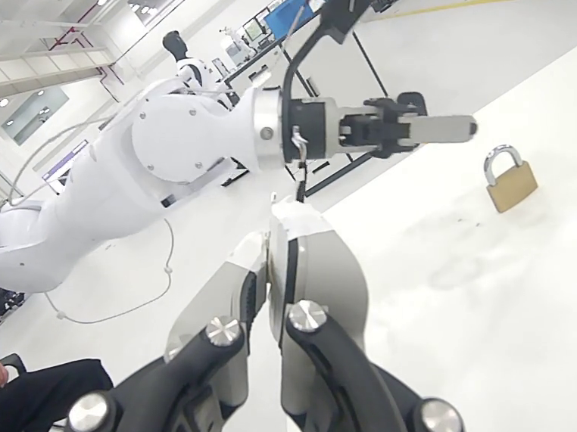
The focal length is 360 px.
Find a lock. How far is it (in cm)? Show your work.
Pixel: (515, 184)
Edges: (487, 185), (529, 164)
Span in pixels = √((529 - 487)² + (185 - 164)²) = 47 px
Real span ≈ 4.3 cm
Distance from the camera = focal length × real span / span in pixels = 360 × 4.3 / 47 = 32.9 cm
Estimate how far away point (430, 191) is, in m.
0.469
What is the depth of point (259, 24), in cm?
564.7
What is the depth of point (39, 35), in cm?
589.5
